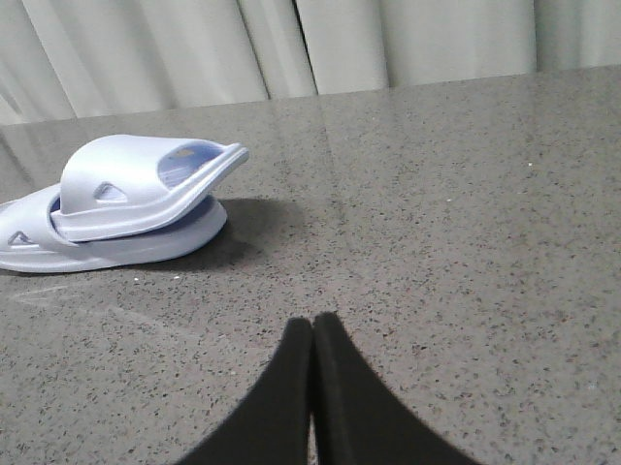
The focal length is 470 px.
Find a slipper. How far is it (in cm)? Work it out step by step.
Pixel: (126, 184)
Edges: (60, 194), (236, 166)
Size in the image = sqrt((236 - 60)^2 + (194 - 166)^2) = 178 px
Physical size: about 13.4 cm
Depth = focal length * physical size / size in the image = 470 * 13.4 / 178 = 35.4 cm
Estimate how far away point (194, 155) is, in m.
0.342
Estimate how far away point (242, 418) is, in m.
0.073
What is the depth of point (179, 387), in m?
0.273
